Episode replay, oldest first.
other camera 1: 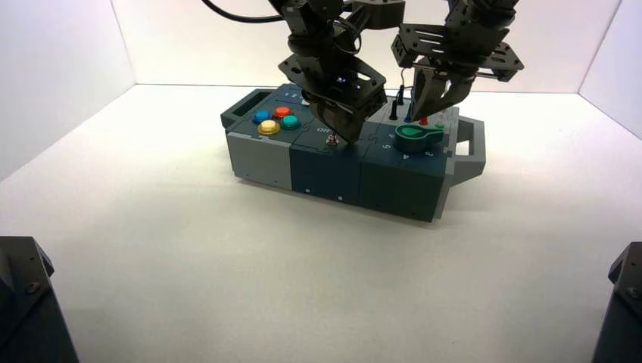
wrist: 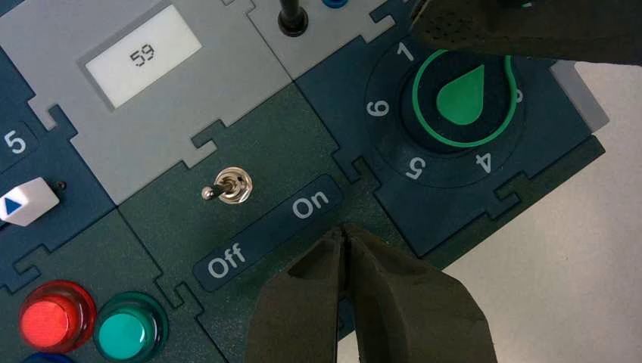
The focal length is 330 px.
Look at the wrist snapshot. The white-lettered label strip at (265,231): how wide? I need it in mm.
15 millimetres
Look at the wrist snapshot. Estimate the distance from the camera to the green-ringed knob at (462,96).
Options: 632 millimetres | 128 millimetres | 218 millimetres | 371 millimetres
128 millimetres
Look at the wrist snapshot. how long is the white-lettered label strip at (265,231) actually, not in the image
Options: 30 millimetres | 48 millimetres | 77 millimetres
77 millimetres
